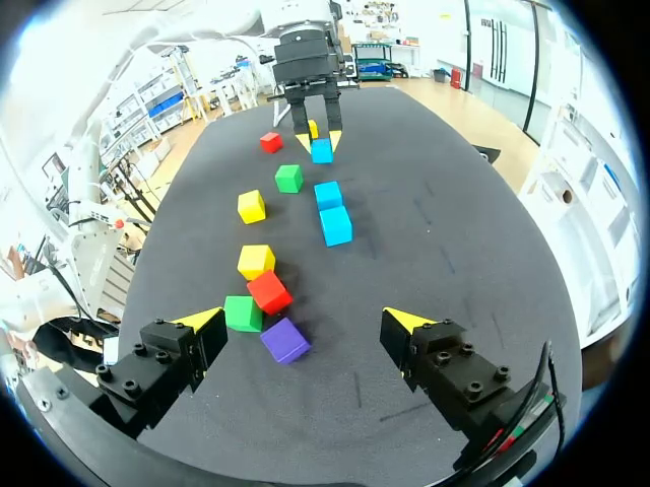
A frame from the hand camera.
**Question:** Estimate depth: the point at (226, 141). Report lengths in mm.
**Answer:** The camera is 482 mm from the point at (226, 141).

**Question:** Taking 2400 mm as the threshold, is the point at (163, 126) beyond it from the camera? Return a boolean.
**Answer:** true

**Question:** please estimate depth for the point at (306, 304)
Report lengths in mm.
**Answer:** The point at (306, 304) sits about 211 mm away.

